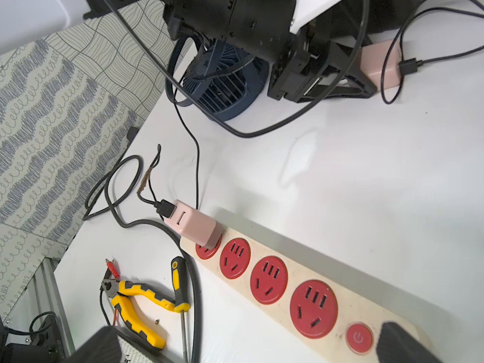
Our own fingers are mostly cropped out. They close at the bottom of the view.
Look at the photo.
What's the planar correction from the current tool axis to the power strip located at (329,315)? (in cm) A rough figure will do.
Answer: The gripper should go 6 centimeters right and 8 centimeters down.
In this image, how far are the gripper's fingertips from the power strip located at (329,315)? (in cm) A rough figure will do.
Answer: I estimate 12 centimeters.
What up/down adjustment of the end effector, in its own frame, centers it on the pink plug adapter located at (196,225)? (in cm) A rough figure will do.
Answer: You'd move 7 centimeters down.
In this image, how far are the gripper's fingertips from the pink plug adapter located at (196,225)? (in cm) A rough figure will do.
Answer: I estimate 18 centimeters.
